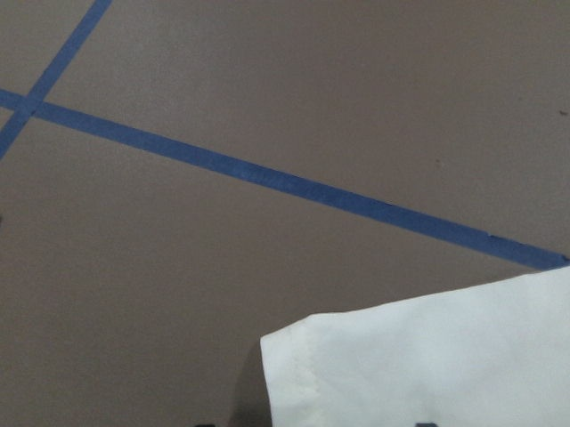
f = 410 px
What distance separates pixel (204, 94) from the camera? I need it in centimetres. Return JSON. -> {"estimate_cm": 21.5}
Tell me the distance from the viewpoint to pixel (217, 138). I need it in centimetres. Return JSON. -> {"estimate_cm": 20.4}
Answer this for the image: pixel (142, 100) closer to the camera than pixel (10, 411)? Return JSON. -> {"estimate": false}
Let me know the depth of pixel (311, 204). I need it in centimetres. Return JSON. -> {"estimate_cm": 18.9}
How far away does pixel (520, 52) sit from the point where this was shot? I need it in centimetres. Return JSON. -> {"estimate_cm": 22.1}
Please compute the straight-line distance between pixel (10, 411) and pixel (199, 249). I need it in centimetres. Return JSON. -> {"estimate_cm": 9.4}
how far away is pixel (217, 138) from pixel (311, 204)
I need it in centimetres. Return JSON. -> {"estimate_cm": 5.8}
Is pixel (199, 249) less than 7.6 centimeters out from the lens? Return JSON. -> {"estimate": false}
